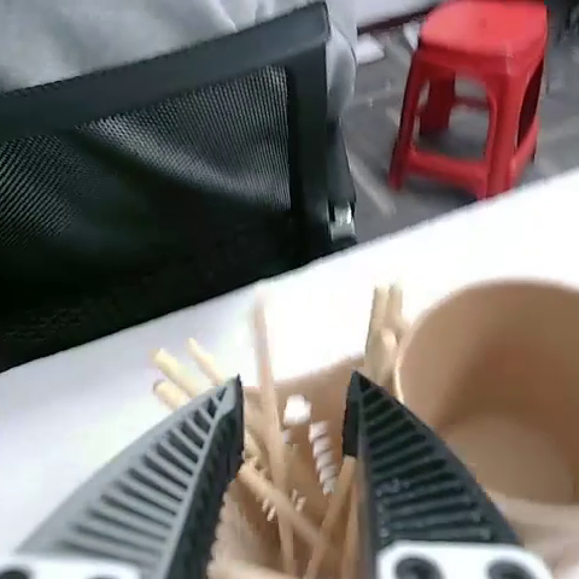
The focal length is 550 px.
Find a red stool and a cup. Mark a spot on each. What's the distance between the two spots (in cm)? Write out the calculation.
Red stool: at (489, 42), depth ≈ 132.4 cm
Cup: at (567, 449), depth ≈ 18.5 cm
Gap across the image ≈ 77.3 cm
Depth gap = 132.4 - 18.5 = 113.9 cm
Total distance = √(gap across the image² + depth gap²) = √(77.3² + 113.9²) = 137.7 cm
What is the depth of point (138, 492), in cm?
9.0
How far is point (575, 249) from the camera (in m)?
0.368
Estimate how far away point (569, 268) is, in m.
0.360
